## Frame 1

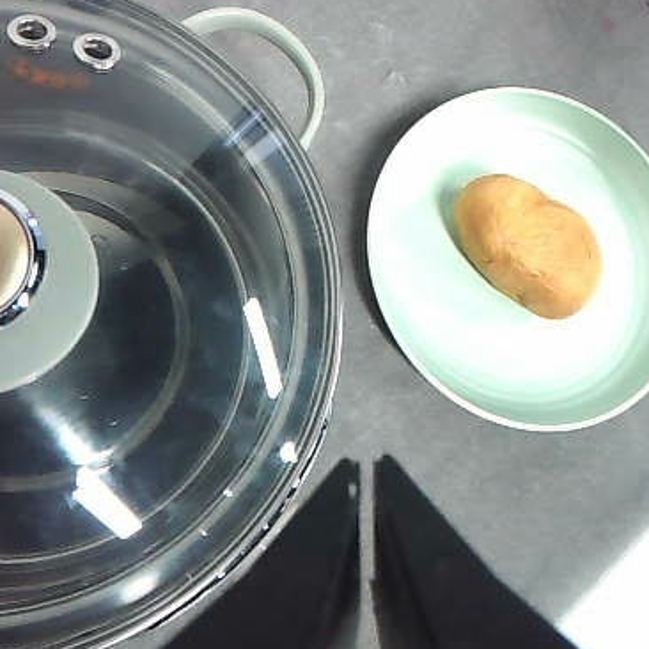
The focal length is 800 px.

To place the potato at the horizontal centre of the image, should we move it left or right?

Left.

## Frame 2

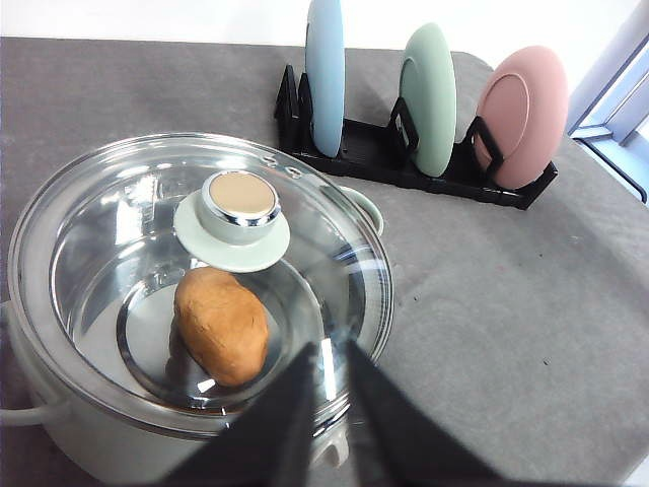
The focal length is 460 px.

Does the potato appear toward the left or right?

Left.

